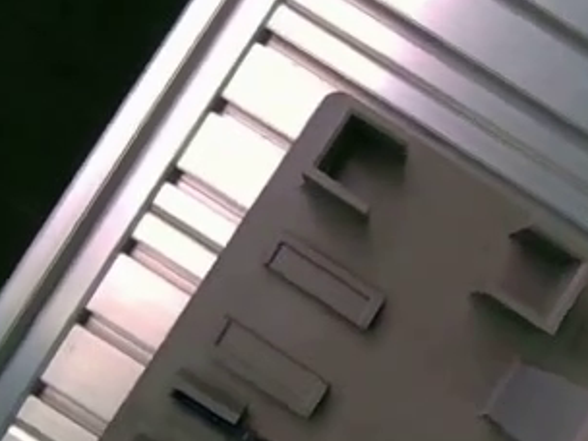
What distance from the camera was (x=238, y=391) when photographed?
0.35m

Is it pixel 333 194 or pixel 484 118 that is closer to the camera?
pixel 333 194

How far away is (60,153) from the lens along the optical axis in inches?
46.65

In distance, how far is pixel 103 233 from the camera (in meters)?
0.37

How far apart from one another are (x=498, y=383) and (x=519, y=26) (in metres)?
0.17

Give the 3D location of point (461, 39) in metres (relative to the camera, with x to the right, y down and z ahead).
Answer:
(0.081, -0.087, 0.370)

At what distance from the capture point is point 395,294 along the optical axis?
1.161ft

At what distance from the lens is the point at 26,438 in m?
0.37

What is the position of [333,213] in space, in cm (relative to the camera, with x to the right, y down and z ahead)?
(1.9, -0.3, 35.9)

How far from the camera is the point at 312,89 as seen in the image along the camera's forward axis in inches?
14.63

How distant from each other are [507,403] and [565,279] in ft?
0.19

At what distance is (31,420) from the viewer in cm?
36.5

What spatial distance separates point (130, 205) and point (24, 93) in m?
0.91

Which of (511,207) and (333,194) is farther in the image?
(511,207)

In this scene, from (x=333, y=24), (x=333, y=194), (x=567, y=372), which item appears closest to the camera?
(x=333, y=194)

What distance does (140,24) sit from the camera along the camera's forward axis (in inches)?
47.01

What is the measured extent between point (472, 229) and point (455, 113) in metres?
0.06

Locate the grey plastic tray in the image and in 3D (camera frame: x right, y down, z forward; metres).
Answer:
(430, 347), at (0.063, 0.059, 0.351)
